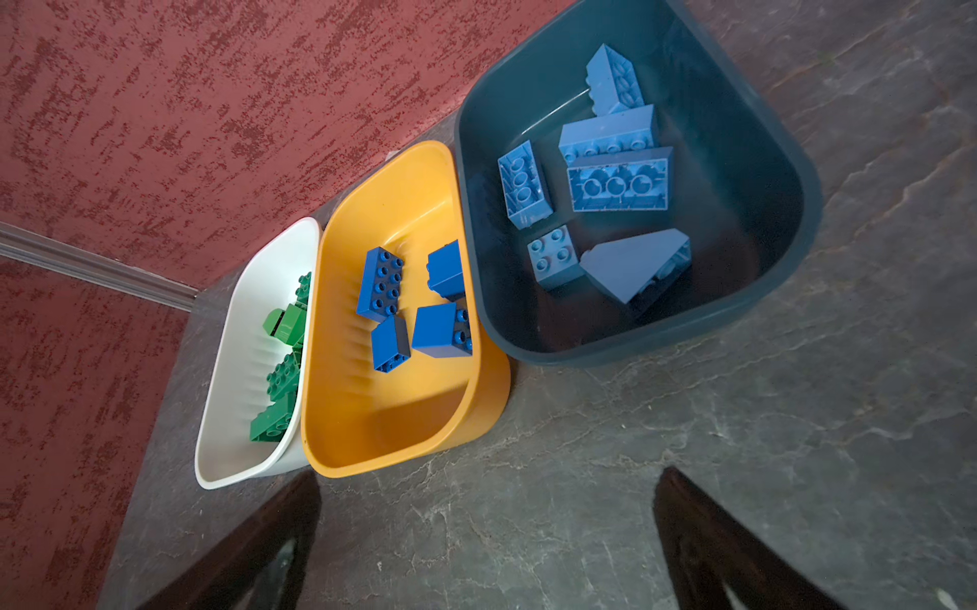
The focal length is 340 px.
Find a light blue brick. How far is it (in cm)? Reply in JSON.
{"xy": [626, 181], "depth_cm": 22.5}
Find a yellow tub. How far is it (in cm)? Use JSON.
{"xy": [378, 420], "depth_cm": 29.9}
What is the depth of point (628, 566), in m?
0.18
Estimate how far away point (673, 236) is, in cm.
18.9
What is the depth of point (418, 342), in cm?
26.6
